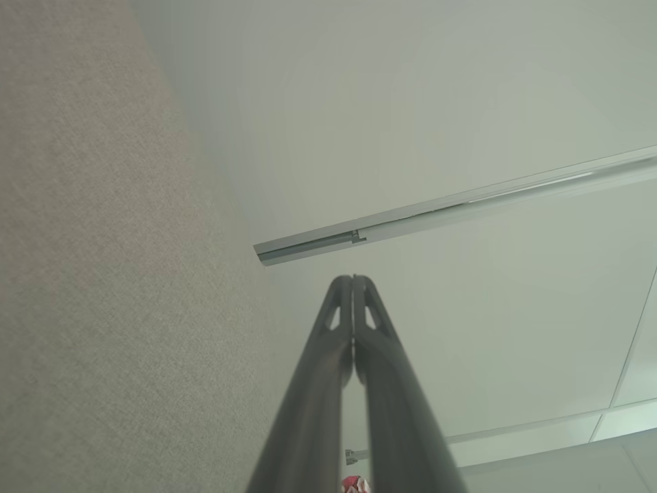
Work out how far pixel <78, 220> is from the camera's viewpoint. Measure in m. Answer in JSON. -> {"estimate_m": 0.198}
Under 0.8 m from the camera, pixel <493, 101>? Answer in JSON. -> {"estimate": true}
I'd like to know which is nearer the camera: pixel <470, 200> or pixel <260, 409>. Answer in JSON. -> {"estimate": "pixel <260, 409>"}
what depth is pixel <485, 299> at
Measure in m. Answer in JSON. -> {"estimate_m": 0.884}
